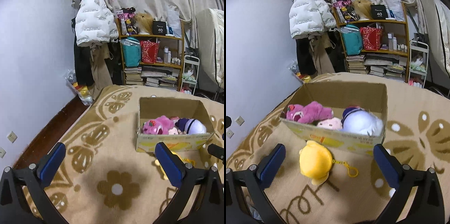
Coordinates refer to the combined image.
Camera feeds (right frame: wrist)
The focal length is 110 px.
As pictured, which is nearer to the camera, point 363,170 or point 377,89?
point 363,170

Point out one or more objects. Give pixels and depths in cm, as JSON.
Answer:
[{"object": "yellow plush", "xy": [315, 163], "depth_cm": 20.8}, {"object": "small pale pink plush", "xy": [330, 123], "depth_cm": 26.4}]

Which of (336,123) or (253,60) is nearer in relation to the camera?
(336,123)

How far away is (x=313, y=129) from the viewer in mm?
208

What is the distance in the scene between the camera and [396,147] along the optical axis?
0.770 ft

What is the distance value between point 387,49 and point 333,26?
0.584 m

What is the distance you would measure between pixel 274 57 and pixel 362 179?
1.331 m

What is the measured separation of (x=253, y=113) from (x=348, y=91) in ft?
3.880

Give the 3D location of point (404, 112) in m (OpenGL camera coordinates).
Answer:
(0.220, -0.001, -0.306)

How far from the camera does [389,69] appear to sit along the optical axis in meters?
0.954

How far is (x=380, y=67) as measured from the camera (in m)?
0.997

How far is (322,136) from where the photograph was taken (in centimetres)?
22.7

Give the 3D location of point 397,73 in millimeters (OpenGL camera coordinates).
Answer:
(641, 406, -955)

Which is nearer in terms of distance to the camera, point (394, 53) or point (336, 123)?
point (336, 123)

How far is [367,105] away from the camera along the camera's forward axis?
11.79 inches

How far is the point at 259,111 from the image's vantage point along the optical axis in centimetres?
98.5

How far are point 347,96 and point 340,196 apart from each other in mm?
257

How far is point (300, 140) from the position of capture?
0.310 meters
